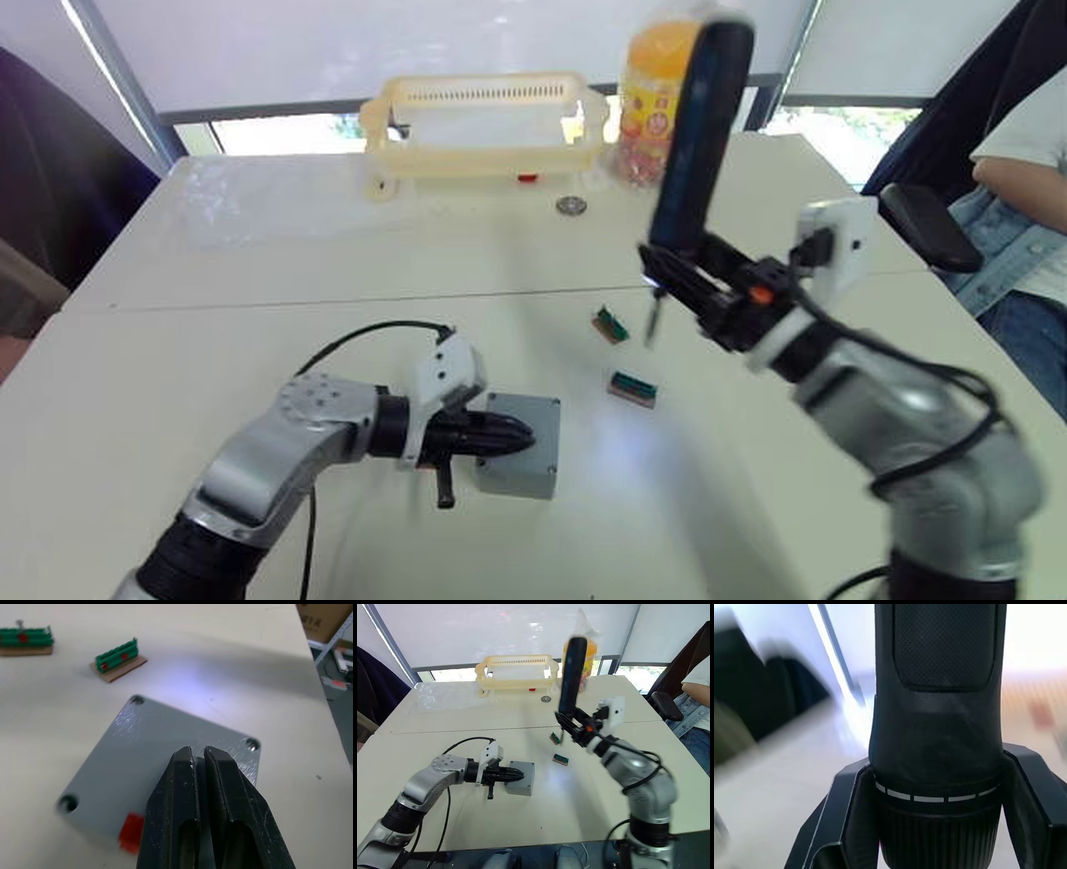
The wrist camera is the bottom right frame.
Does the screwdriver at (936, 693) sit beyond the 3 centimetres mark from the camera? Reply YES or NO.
YES.
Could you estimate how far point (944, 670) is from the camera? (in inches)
Approx. 2.7 inches.
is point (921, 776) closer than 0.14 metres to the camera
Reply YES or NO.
YES.
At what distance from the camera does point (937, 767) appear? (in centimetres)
Approx. 7.4 centimetres.
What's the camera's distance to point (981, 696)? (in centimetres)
Approx. 7.2 centimetres.
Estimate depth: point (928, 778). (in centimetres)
Approx. 7.5 centimetres.
